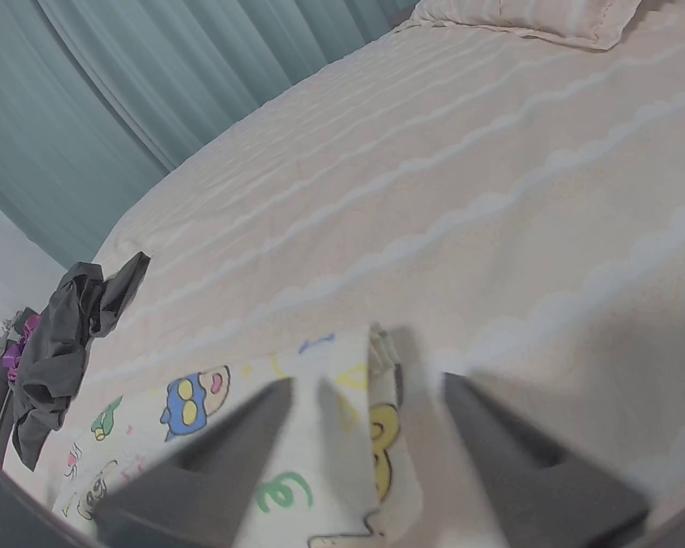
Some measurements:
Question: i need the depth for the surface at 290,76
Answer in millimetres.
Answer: 1133 millimetres

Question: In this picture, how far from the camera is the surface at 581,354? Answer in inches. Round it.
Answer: 3 inches

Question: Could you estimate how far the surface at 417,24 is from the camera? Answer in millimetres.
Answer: 564 millimetres

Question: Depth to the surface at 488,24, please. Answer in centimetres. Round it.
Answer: 32 centimetres

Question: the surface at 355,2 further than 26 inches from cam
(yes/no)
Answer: Yes

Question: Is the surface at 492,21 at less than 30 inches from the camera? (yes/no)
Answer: Yes

